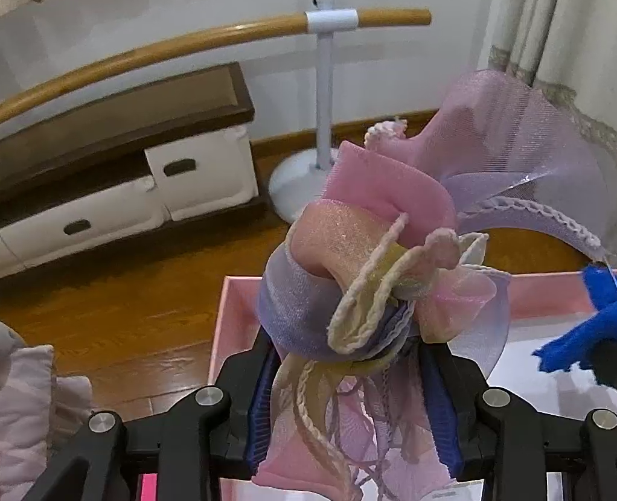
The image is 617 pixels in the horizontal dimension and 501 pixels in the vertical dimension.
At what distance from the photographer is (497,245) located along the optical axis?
1227mm

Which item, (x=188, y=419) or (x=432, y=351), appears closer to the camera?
(x=188, y=419)

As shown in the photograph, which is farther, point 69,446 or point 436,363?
point 436,363

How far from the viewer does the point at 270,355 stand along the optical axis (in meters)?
0.094

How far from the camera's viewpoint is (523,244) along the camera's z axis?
3.999 ft

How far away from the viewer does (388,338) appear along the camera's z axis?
0.083m

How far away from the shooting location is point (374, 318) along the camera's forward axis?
74 mm

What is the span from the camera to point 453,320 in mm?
89

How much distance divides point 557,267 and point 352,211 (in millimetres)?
1378

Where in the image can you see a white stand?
(325, 3)

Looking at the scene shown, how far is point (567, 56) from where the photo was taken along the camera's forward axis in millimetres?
922

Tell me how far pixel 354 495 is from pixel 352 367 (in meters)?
0.043

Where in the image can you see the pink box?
(236, 309)

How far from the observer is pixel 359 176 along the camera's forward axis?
0.079m

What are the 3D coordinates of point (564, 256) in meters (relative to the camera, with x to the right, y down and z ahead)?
(0.922, 0.042, 1.171)

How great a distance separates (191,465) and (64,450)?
0.027 metres

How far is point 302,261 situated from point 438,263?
2.9cm

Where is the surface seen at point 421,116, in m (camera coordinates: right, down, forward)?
(0.451, -0.534, 1.426)

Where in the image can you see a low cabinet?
(104, 182)

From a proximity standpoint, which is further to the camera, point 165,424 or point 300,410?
point 300,410
